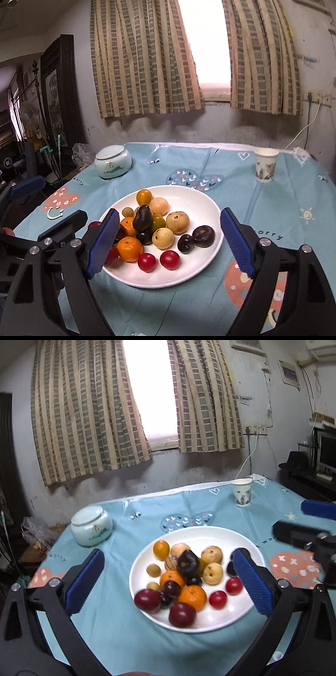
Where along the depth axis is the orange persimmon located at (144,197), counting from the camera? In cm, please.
35.6 centimeters
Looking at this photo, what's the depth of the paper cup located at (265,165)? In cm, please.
36.1 centimeters
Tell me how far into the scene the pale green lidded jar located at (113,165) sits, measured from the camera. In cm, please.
49.7 centimeters
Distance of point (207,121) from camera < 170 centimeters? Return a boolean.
true
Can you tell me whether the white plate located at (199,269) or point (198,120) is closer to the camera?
the white plate located at (199,269)
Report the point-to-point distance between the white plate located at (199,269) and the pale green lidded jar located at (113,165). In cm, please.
41.0 centimeters
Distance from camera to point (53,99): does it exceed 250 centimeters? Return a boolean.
false
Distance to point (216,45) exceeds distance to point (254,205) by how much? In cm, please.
44.2 centimeters
